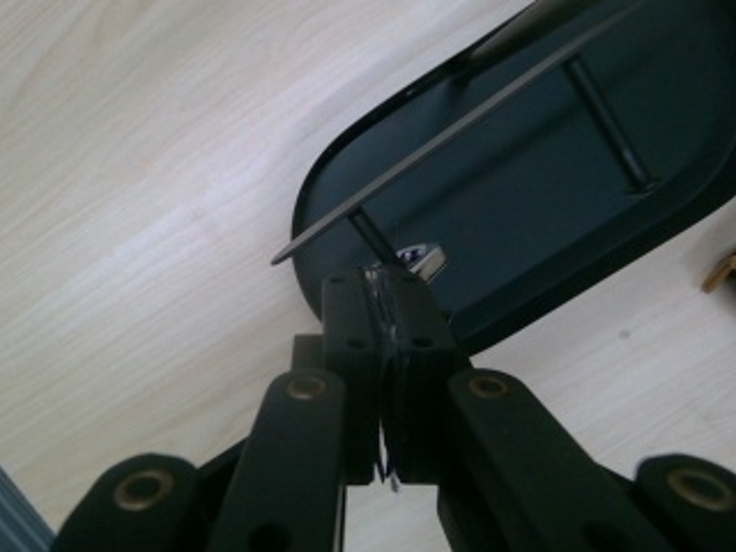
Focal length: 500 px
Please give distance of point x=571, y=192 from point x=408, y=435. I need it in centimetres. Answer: The vector from point x=571, y=192 to point x=408, y=435 has a length of 27.2 centimeters.
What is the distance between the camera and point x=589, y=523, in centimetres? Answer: In camera coordinates, point x=589, y=523 has a depth of 5.0 centimeters.
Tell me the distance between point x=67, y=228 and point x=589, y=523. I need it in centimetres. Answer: From point x=67, y=228 to point x=589, y=523 it is 33.2 centimeters.
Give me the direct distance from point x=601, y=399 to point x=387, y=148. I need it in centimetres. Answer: A straight line from point x=601, y=399 to point x=387, y=148 would be 21.6 centimeters long.
